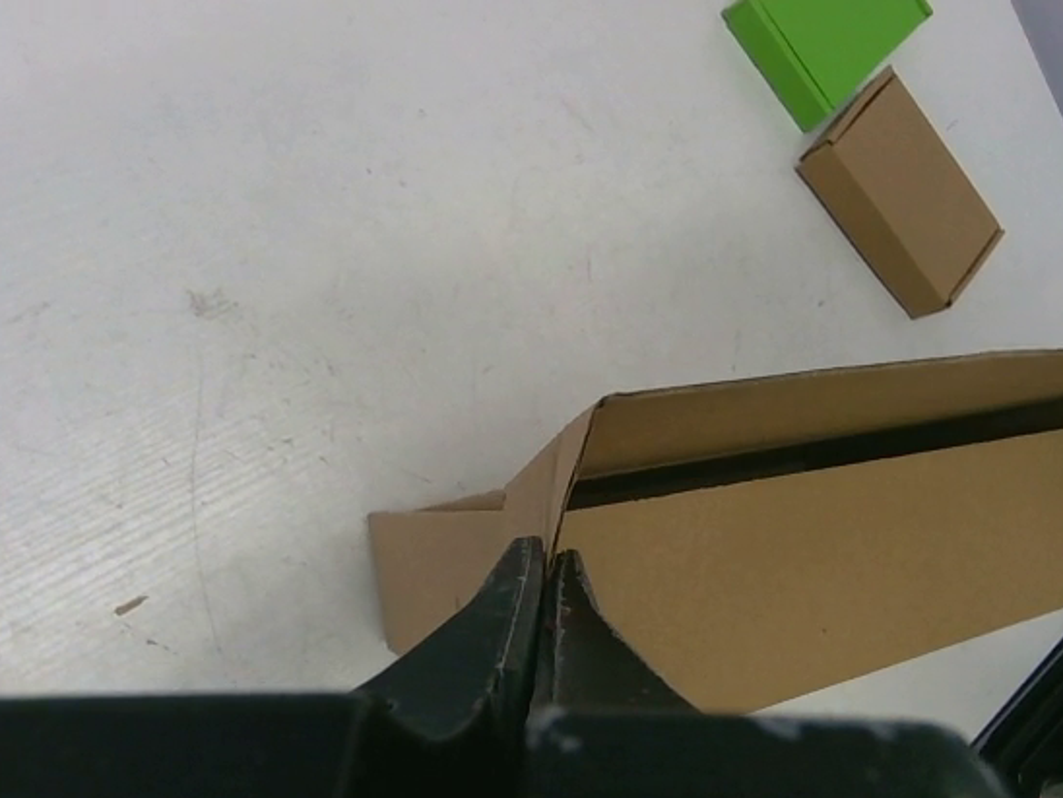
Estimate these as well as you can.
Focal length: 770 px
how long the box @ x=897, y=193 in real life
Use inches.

About 5.3 in

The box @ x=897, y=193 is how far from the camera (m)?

About 0.463 m

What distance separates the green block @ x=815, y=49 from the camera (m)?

About 0.450 m

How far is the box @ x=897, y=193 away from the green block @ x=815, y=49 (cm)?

About 9.8 cm

